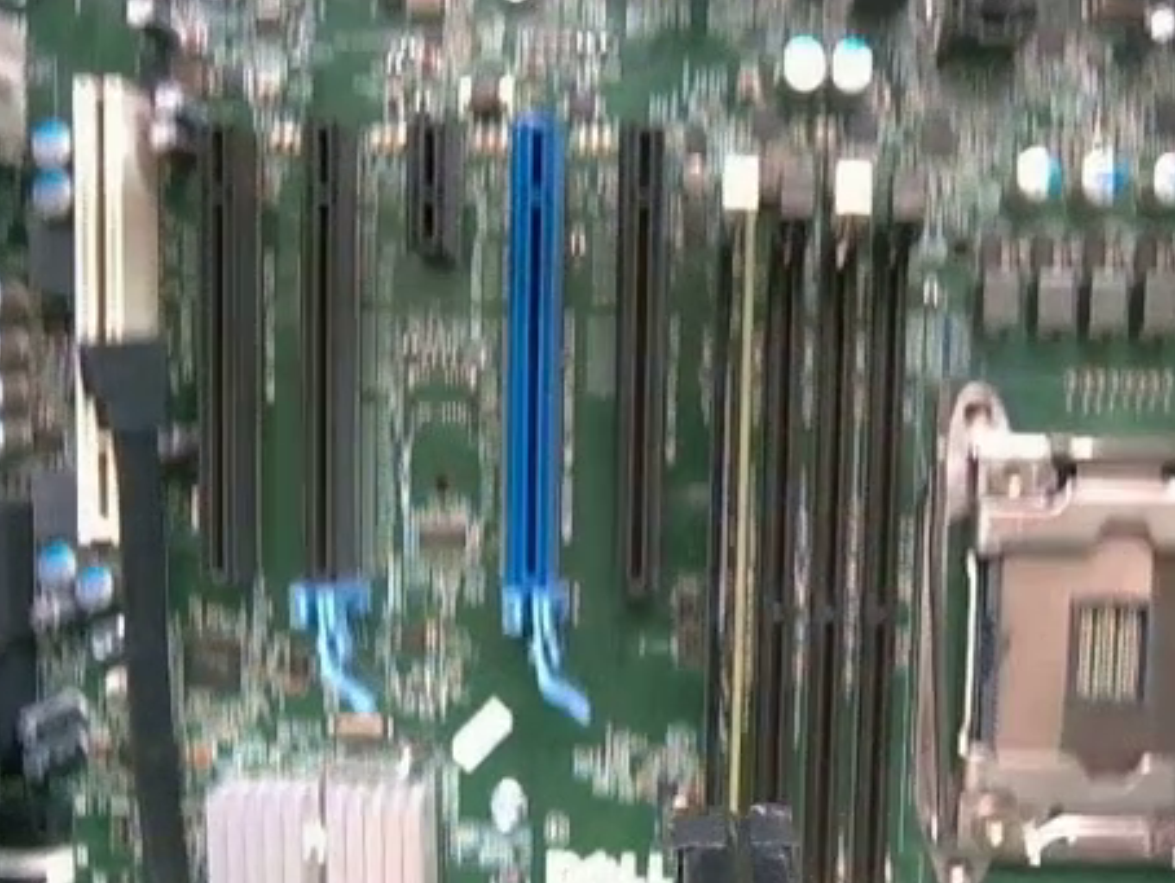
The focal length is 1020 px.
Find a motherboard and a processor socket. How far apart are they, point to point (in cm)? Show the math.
Motherboard: pixel (757, 368), depth ≈ 20.2 cm
Processor socket: pixel (1124, 568), depth ≈ 20.2 cm
Difference across the image ≈ 8.3 cm
Depth difference = 20.2 − 20.2 = 0.0 cm
Straight-line distance = √(difference across the image² + depth difference²) = √(8.3² + 0.0²) = 8.3 cm
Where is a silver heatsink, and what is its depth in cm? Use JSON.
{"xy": [319, 858], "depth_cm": 20.4}
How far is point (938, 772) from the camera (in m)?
0.206
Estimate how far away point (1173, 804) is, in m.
0.204
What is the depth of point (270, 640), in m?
0.209
